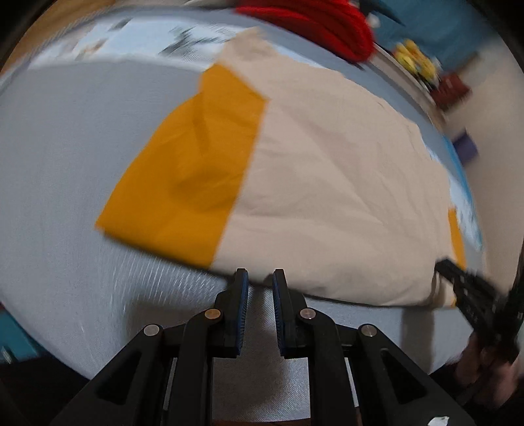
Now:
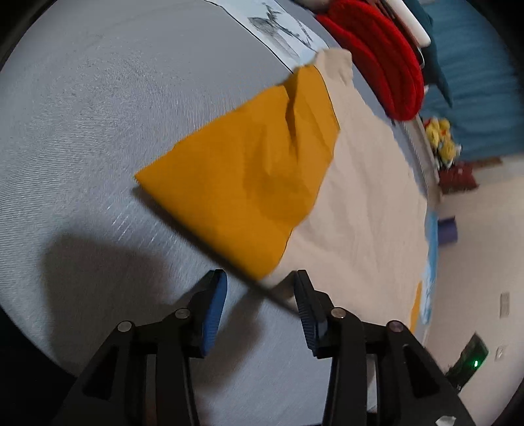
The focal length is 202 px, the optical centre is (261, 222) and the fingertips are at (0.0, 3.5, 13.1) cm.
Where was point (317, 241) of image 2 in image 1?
[264, 212]
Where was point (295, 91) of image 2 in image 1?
[202, 94]
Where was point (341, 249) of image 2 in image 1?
[304, 210]
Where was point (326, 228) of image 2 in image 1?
[271, 197]
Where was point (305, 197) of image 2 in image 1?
[231, 180]
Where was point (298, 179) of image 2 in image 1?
[216, 168]
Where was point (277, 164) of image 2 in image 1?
[190, 166]
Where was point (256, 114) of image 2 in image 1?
[165, 135]
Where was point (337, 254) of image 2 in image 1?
[300, 217]
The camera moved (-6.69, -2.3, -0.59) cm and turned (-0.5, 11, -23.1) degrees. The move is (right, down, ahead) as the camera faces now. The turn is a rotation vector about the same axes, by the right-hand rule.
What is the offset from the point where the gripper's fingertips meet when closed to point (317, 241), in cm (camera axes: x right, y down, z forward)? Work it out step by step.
Same point in image 1: (264, 212)
Lens distortion: small
Without the rotation = (264, 212) rotated by (0.5, -11, 23.1) degrees = (230, 204)
Disparity in x = 230 - 317 = -87 px
Pixels from centre = 230 - 261 = -31 px
Depth = (focal length * move right - pixels from centre * move ahead) / disparity = (202 * (-6.69) - (-31) * (-0.59)) / (-87) = (-1351.38 - 18.29) / (-87) = -1369.67 / (-87) = 15.7 cm
Right of the camera = (x - centre x) * depth / focal length = (317 - 261) * 15.7 / 202 = 4.4 cm
Down from the camera = (y - centre y) * depth / focal length = (241 - 222) * 15.7 / 202 = 1.5 cm
From the fingertips = (right, down, depth) - fingertips = (4.4, 1.5, 15.7) - (0.0, 3.5, 13.1) = (4.4, -2.0, 2.6) cm
Would the fingertips close on that exact spot? no
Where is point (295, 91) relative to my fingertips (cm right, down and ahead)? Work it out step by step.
Same point in image 1: (202, 94)
Lens distortion: large, but it has little effect on this depth
Without the rotation = (202, 94) rotated by (0.5, -11, 23.1) degrees = (218, 63)
Disparity in x = 218 - 295 = -77 px
Pixels from centre = 218 - 261 = -43 px
Depth = (focal length * move right - pixels from centre * move ahead) / disparity = (202 * (-6.69) - (-43) * (-0.59)) / (-77) = (-1351.38 - 25.37) / (-77) = -1376.75 / (-77) = 17.9 cm
Right of the camera ~ 3.6 cm
Down from the camera ~ -13.8 cm
From the fingertips = (right, down, depth) - fingertips = (3.6, -13.8, 17.9) - (0.0, 3.5, 13.1) = (3.6, -17.3, 4.8) cm
Would the fingertips close on that exact spot? no
